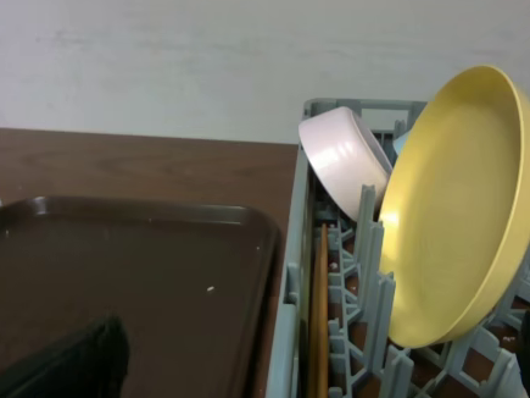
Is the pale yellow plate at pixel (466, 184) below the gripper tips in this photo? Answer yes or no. No.
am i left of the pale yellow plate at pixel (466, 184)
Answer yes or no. Yes.
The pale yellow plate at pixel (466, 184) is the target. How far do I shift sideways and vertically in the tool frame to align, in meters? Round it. Right 0.10m, down 0.03m.
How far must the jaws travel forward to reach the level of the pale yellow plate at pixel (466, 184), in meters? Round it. About 0.18m.
